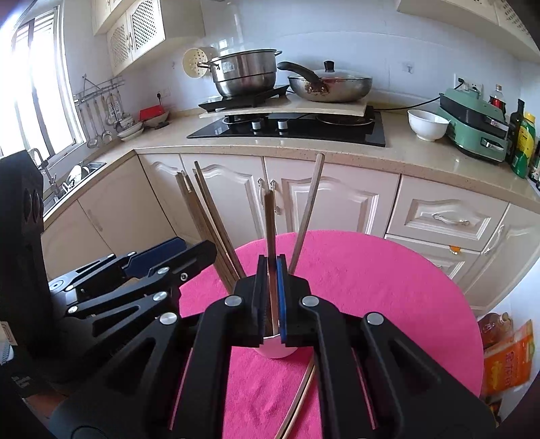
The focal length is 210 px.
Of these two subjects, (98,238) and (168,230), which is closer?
(98,238)

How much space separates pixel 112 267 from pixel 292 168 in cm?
54.7

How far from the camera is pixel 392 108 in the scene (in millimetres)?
802

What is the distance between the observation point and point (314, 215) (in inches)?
27.07

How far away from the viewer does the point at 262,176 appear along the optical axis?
680mm

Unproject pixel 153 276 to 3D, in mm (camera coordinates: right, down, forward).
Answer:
(-64, 37, 95)

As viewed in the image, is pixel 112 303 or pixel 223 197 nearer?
pixel 112 303

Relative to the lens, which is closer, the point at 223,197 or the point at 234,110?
the point at 234,110

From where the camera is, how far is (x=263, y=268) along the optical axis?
10.6 centimetres

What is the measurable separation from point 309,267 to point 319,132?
437 millimetres

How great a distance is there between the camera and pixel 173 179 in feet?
3.078

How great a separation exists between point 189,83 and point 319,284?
4.876 feet

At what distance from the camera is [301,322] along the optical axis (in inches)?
2.77

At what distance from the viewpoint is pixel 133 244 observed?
1.033 m

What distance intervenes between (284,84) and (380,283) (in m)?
1.022

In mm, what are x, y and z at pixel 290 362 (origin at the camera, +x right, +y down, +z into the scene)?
(26, 210, 225)

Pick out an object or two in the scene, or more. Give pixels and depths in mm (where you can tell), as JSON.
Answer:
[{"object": "counter", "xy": [422, 159], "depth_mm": 435}, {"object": "chopstick", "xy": [269, 223]}]

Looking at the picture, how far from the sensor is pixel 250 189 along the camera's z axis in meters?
0.747
